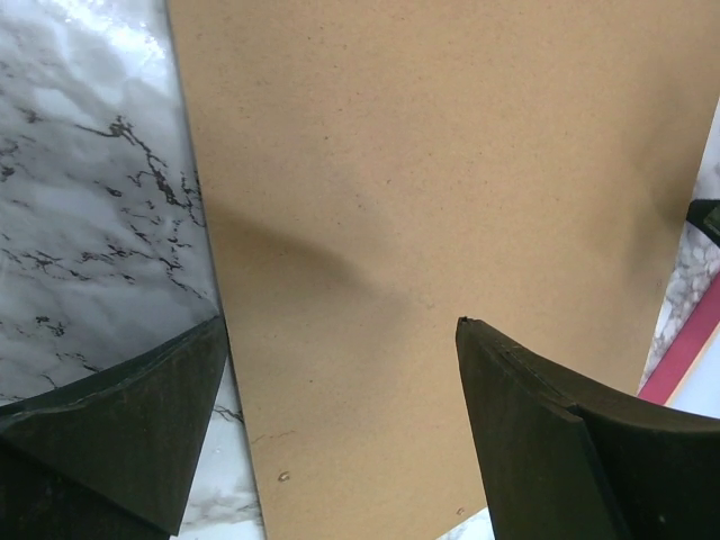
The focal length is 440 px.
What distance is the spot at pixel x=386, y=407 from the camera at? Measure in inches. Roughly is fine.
The spot at pixel x=386, y=407 sits about 8 inches away.
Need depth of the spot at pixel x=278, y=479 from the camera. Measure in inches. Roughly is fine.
It's 7 inches away.
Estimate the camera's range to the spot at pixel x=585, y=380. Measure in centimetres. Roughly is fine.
It's 9 centimetres away.
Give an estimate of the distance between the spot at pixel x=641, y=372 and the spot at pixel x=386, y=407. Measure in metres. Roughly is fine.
About 0.26 metres.
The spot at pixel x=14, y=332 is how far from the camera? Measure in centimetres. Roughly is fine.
12 centimetres, roughly.
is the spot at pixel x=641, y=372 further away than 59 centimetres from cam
No
